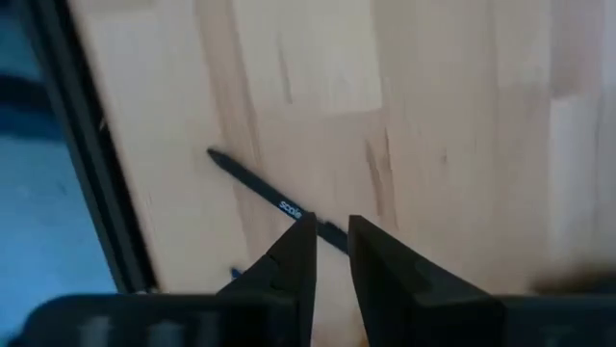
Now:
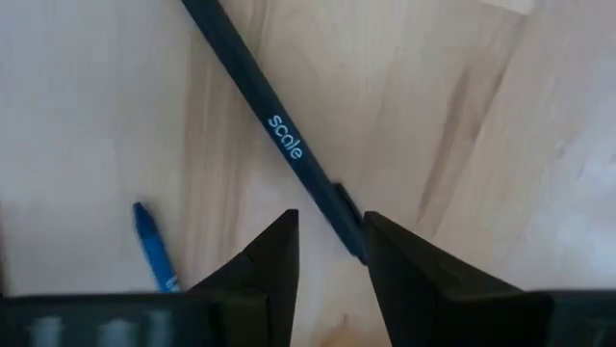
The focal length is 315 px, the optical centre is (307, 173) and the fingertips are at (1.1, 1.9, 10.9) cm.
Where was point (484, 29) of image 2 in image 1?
[364, 121]
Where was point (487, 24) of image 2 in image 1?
[364, 119]
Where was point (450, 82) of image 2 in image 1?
[361, 149]
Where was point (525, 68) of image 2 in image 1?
[396, 128]
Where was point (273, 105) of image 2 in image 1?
[279, 197]
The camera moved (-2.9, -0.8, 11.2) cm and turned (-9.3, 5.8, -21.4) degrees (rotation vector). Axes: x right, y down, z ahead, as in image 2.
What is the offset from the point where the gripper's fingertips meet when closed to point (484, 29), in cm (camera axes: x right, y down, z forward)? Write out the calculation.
In image 1: (364, 121)
Lens distortion: small
Without the rotation = (364, 121) rotated by (9.3, -5.8, 21.4) degrees = (358, 88)
Disparity in x = 358 − 484 = -126 px
Pixels from centre = 358 − 307 = 51 px
Depth = (focal length × move right − pixels from centre × move ahead) / disparity = (315 × (-2.9) − 51 × 11.2) / (-126) = (-913.5 − 571.2) / (-126) = -1484.7 / (-126) = 11.8 cm
Right of the camera = (x − centre x) × depth / focal length = (484 − 307) × 11.8 / 315 = 6.6 cm
Down from the camera = (y − centre y) × depth / focal length = (29 − 173) × 11.8 / 315 = -5.4 cm
Offset = (right, down, depth) − fingertips = (6.6, -5.4, 11.8) − (1.1, 1.9, 10.9) = (5.5, -7.3, 0.9) cm
Between the fingers? no
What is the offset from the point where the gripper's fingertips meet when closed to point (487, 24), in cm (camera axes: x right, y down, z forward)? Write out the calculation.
In image 1: (364, 119)
Lens distortion: small
Without the rotation = (364, 119) rotated by (9.3, -5.8, 21.4) degrees = (359, 86)
Disparity in x = 359 − 487 = -128 px
Pixels from centre = 359 − 307 = 52 px
Depth = (focal length × move right − pixels from centre × move ahead) / disparity = (315 × (-2.9) − 52 × 11.2) / (-128) = (-913.5 − 582.4) / (-128) = -1495.9 / (-128) = 11.7 cm
Right of the camera = (x − centre x) × depth / focal length = (487 − 307) × 11.7 / 315 = 6.7 cm
Down from the camera = (y − centre y) × depth / focal length = (24 − 173) × 11.7 / 315 = -5.5 cm
Offset = (right, down, depth) − fingertips = (6.7, -5.5, 11.7) − (1.1, 1.9, 10.9) = (5.6, -7.4, 0.8) cm
Between the fingers? no
